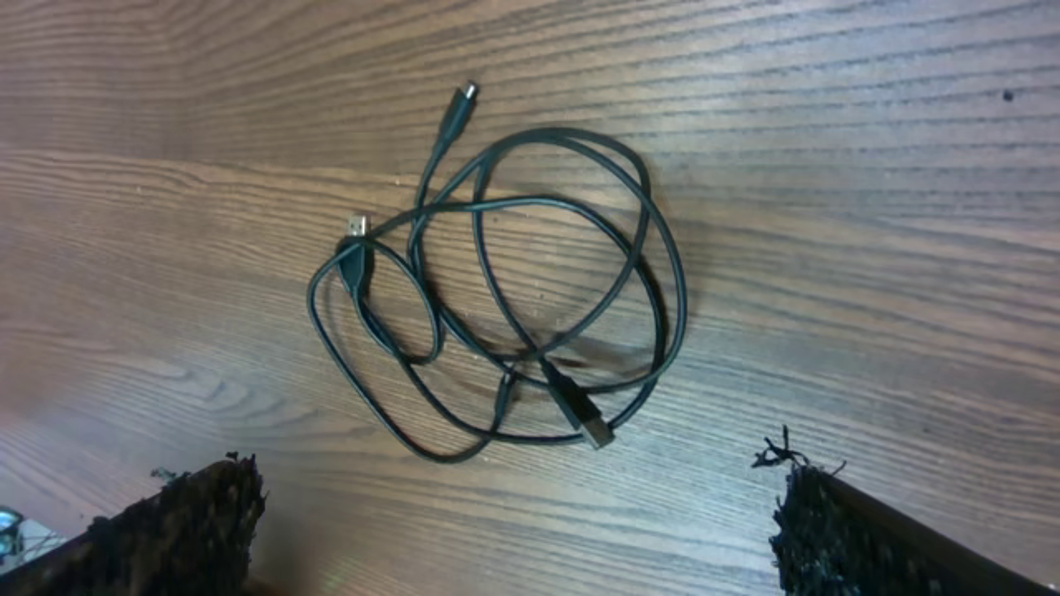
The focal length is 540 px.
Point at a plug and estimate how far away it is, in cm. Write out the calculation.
Pixel: (572, 399)
Edges: (543, 358), (605, 446)
Size in pixels = √((605 - 543)² + (446 - 358)²) = 108 px
True size ≈ 5.2 cm
Distance from the camera = focal length × true size / size in pixels = 540 × 5.2 / 108 = 26.0 cm
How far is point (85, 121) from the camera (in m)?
0.395
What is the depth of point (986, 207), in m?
0.193
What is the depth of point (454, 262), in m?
0.293
